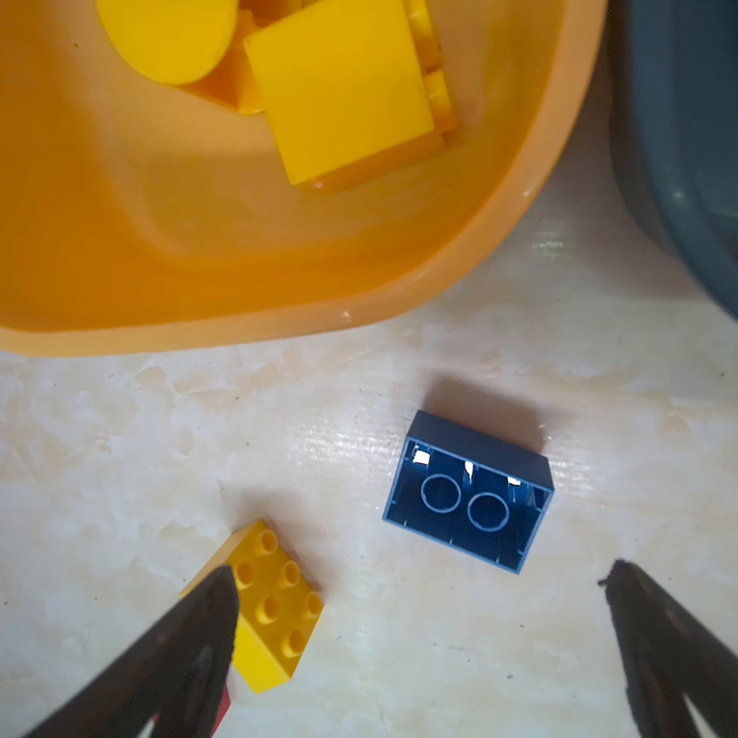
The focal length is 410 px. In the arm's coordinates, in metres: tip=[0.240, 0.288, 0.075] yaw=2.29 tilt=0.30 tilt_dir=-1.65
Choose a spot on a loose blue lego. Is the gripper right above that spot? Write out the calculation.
Loose blue lego: at (468, 491)
Spot straight below the gripper: (444, 485)
Offset right in the picture ≈ 0.007 m
Offset up in the picture ≈ -0.002 m
Picture right, in the arm's axes = (cos(yaw), sin(yaw)) = (cos(2.29), sin(2.29)) = (-0.659, 0.752)
Picture up, in the arm's axes = (-sin(yaw), cos(yaw)) = (-0.752, -0.659)
Move = offset right × picture right + offset up × picture up = 0.007 × (-0.659, 0.752) + (-0.002) × (-0.752, -0.659) = (-0.003, 0.007) m
Target = tip + move = (0.240, 0.288) + (-0.003, 0.007) = (0.237, 0.295) m
Length of the move = √((-0.003)² + 0.007²) = 0.008 m
Lined up (within 0.02 m)? 0.008 < 0.02, so yes
